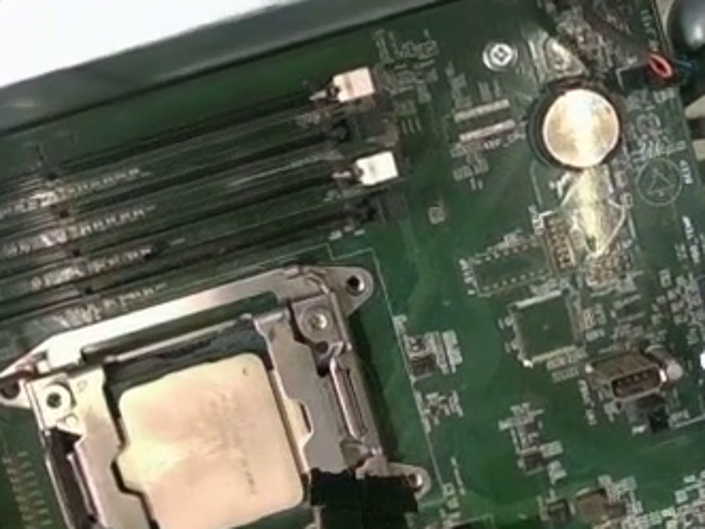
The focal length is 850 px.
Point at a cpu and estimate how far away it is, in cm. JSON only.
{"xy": [201, 444], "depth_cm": 21.7}
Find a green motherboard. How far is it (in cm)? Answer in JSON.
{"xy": [525, 306], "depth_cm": 22.6}
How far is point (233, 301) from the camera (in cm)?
22.0
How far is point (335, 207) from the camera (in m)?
0.219
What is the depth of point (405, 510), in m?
0.140
